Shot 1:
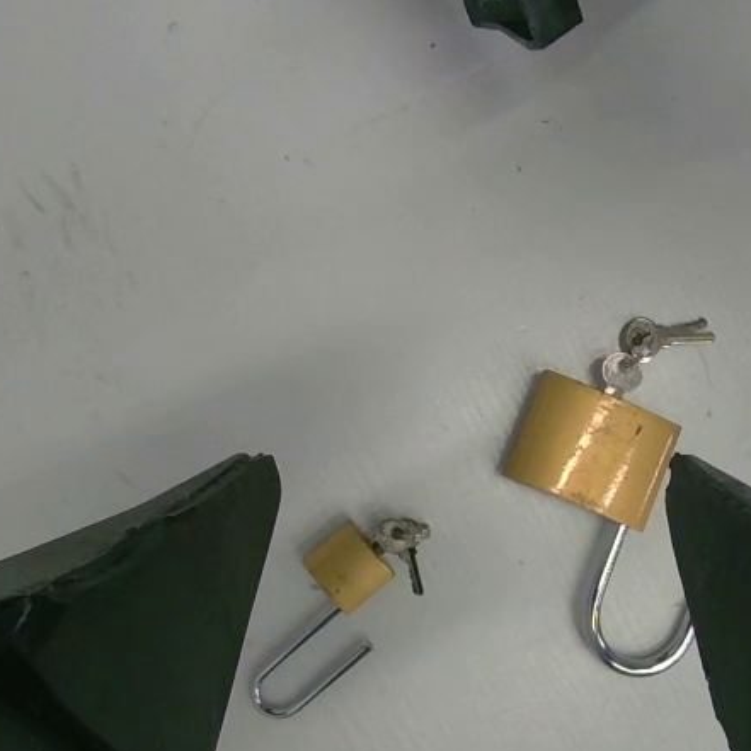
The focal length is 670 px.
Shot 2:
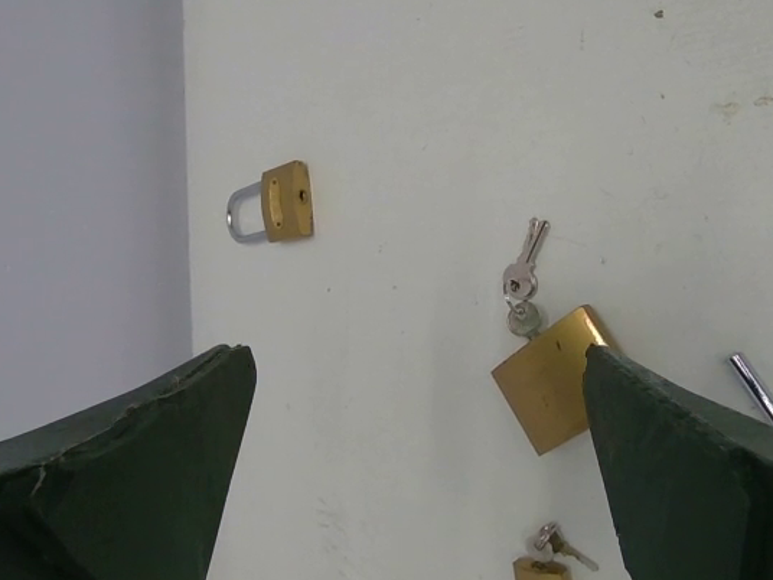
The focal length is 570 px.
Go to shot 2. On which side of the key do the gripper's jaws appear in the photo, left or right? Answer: left
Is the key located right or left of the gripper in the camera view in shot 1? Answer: right
